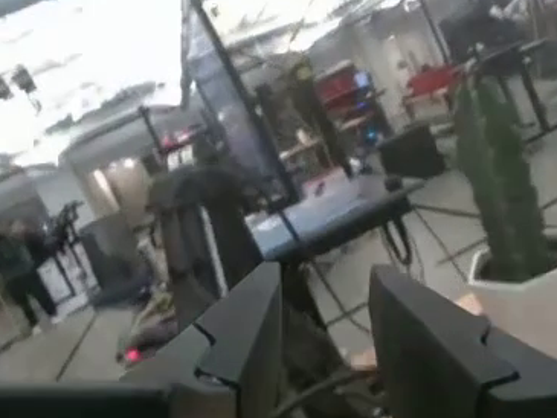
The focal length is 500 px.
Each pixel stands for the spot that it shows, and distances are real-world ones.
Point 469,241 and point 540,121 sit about one hundred seventy-six centimetres from each other.
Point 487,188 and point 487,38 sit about four hundred fifteen centimetres from each other.
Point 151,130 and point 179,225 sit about three hundred eighty-two centimetres from each other.
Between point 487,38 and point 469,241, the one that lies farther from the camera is point 487,38.
